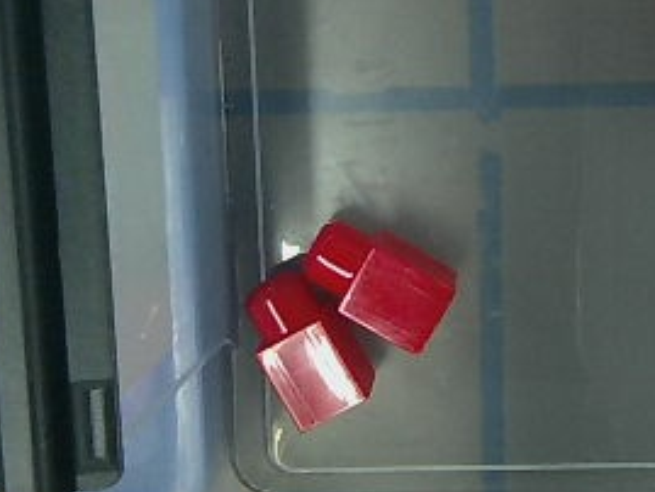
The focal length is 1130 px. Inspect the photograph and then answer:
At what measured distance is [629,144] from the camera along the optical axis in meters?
0.442

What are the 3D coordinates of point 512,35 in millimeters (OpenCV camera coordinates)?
(73, -83, 439)

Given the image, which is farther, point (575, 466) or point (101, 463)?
point (575, 466)

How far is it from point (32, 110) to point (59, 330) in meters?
0.058

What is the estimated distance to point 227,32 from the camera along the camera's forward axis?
44.9 cm

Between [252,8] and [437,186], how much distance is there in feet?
0.335

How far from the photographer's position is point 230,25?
449mm

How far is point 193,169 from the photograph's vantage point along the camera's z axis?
434 millimetres

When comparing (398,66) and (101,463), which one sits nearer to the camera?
(101,463)

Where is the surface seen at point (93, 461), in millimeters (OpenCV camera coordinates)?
(-62, 58, 317)

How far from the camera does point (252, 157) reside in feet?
1.506

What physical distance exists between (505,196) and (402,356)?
79mm

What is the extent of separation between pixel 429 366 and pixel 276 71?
0.136 metres

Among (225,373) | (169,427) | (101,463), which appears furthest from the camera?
(225,373)

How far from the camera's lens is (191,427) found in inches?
17.73

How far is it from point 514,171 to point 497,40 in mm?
53

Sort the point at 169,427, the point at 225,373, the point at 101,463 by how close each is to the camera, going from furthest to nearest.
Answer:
the point at 225,373
the point at 169,427
the point at 101,463

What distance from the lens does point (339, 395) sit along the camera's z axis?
1.442 feet

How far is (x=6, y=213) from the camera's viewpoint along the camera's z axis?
0.296 m

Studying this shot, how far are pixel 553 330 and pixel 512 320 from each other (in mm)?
18

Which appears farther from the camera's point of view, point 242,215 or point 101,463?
point 242,215

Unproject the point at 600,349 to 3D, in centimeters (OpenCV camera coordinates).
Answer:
(11.2, 4.3, 46.1)

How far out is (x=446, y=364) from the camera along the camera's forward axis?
470 millimetres
